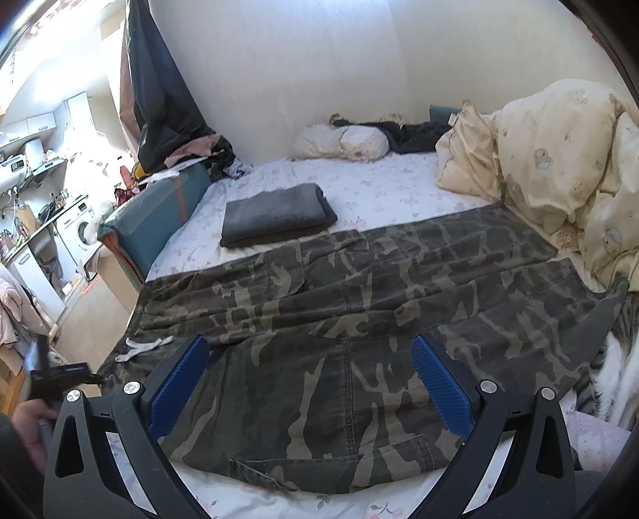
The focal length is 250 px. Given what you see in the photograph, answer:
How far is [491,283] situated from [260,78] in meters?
1.684

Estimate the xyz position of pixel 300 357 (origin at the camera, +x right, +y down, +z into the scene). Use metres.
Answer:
(-0.013, 0.125, 0.320)

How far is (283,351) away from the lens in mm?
326

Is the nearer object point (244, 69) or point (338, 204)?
point (338, 204)

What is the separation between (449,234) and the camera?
46.3 cm

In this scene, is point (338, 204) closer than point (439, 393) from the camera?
No

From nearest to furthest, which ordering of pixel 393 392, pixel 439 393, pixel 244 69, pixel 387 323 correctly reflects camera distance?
pixel 439 393 → pixel 393 392 → pixel 387 323 → pixel 244 69

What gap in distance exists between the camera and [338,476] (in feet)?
0.605

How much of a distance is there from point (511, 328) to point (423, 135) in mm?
1089

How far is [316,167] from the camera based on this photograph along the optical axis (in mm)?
1120

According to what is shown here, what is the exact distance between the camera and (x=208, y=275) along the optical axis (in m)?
0.521

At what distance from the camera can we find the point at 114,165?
2.206 m

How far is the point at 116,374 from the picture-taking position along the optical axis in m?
0.319

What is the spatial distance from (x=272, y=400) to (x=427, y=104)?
1.833 m

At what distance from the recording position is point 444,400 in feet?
0.239

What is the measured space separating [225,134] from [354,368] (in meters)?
1.665

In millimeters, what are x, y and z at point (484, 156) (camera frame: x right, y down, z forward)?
(483, -302, 508)

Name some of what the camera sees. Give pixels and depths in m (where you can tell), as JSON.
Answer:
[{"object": "cat", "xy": [615, 359]}, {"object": "cream quilt", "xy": [559, 159]}, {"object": "folded grey garment", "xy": [276, 215], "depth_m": 0.587}, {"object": "white drawstring", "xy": [144, 345], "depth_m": 0.372}]
